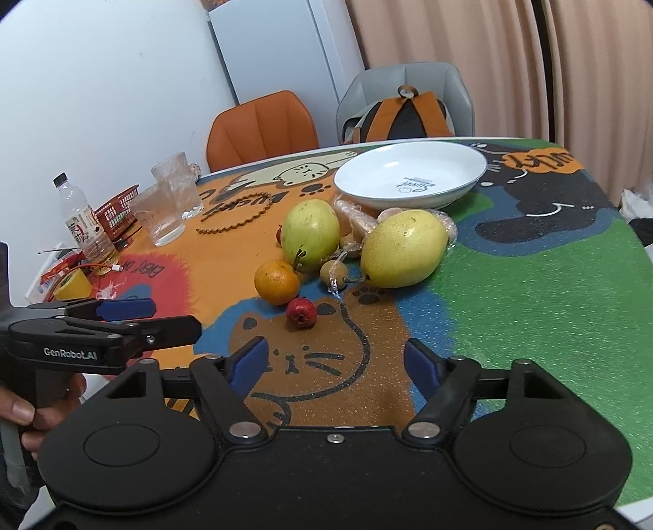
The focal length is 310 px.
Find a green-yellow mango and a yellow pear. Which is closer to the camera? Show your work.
Green-yellow mango: at (311, 234), depth ≈ 28.0 cm
Yellow pear: at (403, 248), depth ≈ 22.8 cm
Comparison: 22.8 < 28.0
Closer to the camera: yellow pear
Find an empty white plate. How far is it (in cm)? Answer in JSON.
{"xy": [412, 173], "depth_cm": 42.9}
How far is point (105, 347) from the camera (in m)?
0.109
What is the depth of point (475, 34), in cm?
105.9
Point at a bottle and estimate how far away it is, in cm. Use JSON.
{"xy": [83, 222], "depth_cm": 43.0}
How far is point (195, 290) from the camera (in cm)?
34.7
